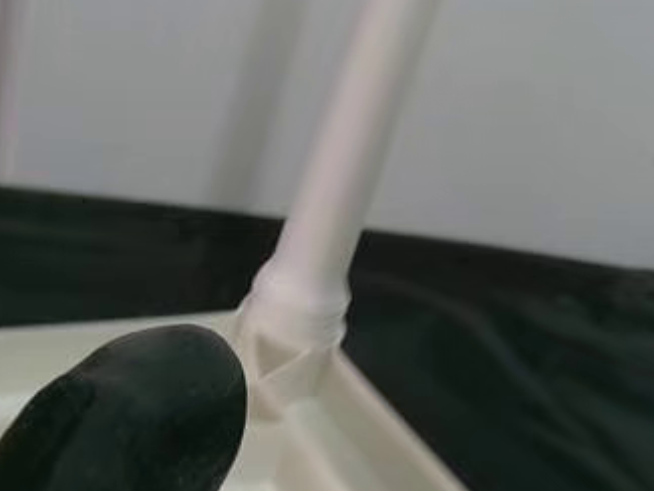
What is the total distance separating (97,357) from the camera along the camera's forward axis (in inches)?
3.27

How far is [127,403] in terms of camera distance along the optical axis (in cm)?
7.5

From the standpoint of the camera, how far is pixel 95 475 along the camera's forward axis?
0.222 feet

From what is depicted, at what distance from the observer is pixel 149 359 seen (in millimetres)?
85

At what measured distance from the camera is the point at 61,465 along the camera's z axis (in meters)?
0.07

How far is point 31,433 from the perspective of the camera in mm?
70
